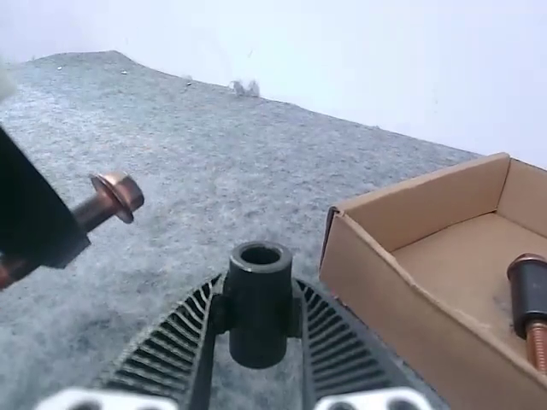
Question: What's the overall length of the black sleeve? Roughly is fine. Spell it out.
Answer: thirty-eight millimetres

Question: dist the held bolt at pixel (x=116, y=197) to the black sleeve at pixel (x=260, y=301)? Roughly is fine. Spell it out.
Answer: fifty-eight millimetres

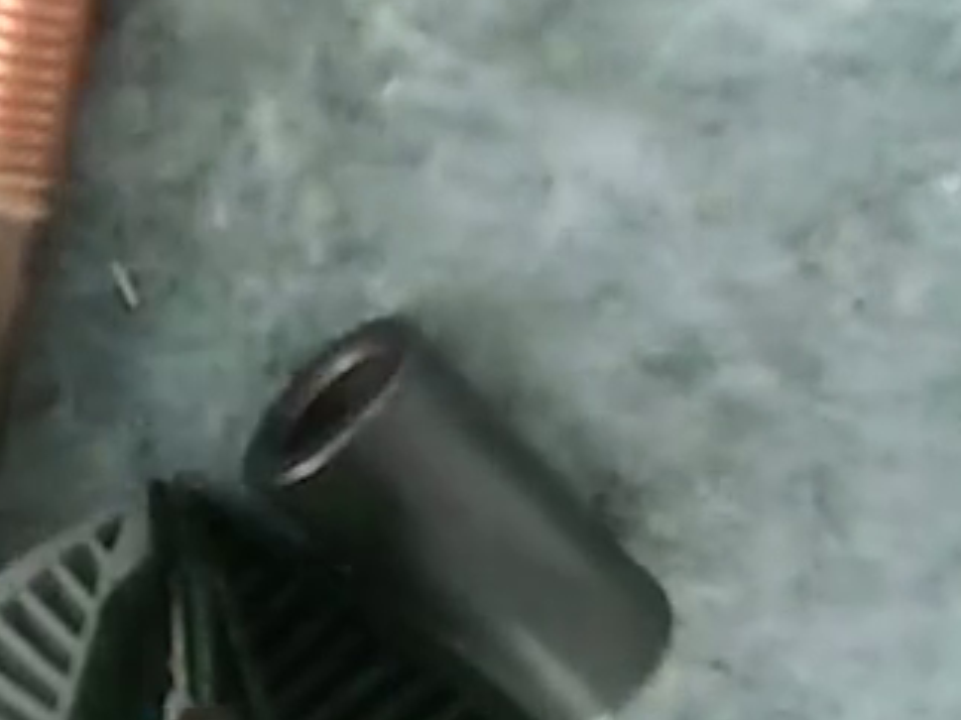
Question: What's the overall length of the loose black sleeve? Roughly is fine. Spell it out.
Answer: thirty-eight millimetres

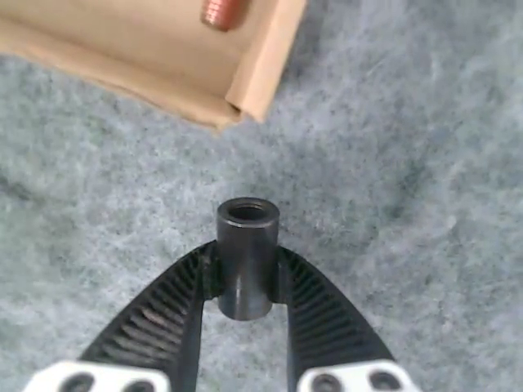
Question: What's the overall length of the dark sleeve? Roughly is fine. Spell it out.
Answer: thirty-eight millimetres

